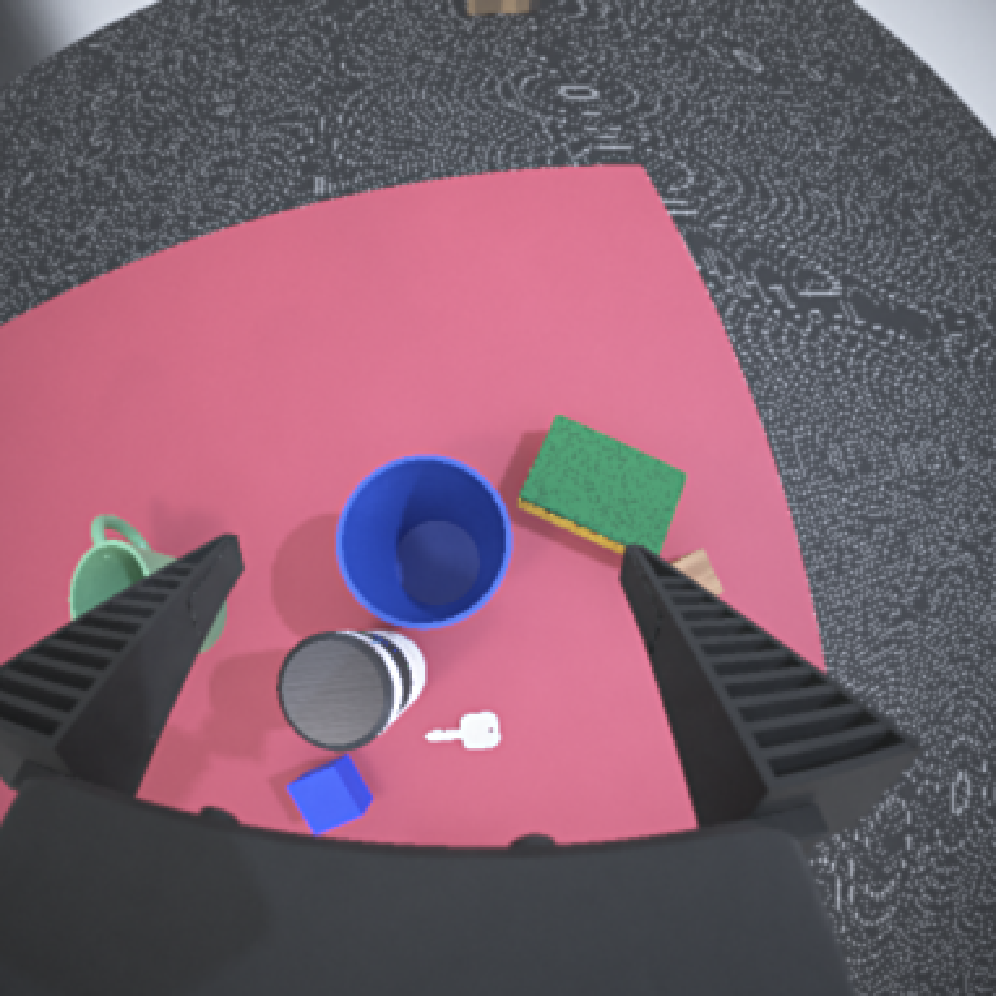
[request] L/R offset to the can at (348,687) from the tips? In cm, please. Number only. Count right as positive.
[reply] -4.3
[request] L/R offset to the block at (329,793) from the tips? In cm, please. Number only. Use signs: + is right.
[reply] -8.2
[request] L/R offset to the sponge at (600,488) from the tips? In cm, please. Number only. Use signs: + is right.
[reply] 9.3
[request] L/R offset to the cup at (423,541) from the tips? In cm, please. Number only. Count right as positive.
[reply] -2.5
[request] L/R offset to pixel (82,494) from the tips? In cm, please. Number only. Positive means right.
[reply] -33.4
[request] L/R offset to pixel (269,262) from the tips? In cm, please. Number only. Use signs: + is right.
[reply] -17.7
